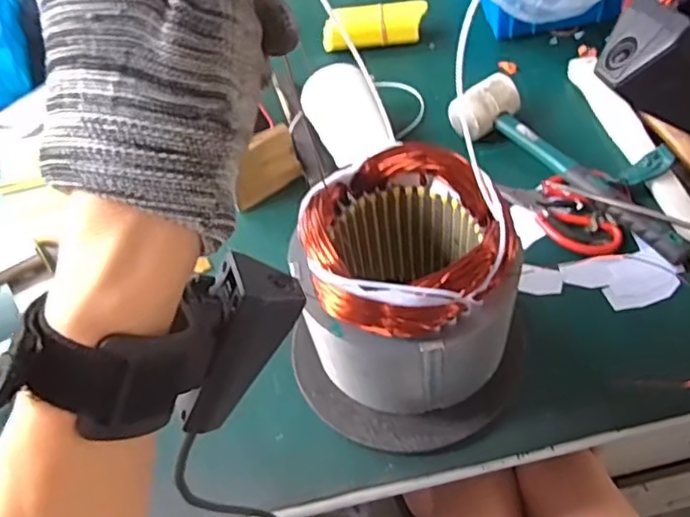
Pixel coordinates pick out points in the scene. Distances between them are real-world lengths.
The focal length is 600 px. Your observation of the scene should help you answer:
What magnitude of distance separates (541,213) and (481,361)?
20.7cm

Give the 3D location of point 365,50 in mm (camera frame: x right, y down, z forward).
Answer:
(31, -257, 774)

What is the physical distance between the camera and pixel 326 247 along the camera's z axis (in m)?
0.372

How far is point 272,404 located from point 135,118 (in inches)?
14.56

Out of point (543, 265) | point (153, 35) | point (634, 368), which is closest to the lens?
point (153, 35)

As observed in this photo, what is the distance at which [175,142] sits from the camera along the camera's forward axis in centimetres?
17.0

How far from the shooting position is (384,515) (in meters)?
1.098

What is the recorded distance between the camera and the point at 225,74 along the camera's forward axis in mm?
175

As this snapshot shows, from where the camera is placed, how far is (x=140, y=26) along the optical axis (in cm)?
16.7

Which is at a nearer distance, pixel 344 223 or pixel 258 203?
pixel 344 223

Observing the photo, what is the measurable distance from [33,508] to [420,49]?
27.83 inches

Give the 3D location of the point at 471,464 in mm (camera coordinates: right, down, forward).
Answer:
(102, 164, 456)

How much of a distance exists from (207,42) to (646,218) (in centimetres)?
48.1

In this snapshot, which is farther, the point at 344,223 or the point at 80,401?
the point at 344,223

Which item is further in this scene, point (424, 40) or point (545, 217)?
point (424, 40)

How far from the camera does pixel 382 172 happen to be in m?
0.424

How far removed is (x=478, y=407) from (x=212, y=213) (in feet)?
1.124

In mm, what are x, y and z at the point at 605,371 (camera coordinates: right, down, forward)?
(228, 98, 493)

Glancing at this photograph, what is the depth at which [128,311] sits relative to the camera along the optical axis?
7.14 inches

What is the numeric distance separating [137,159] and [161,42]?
0.031m

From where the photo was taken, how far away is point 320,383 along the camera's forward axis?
498 millimetres

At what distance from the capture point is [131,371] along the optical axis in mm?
188

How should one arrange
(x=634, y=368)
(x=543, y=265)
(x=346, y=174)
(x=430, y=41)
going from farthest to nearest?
1. (x=430, y=41)
2. (x=543, y=265)
3. (x=634, y=368)
4. (x=346, y=174)
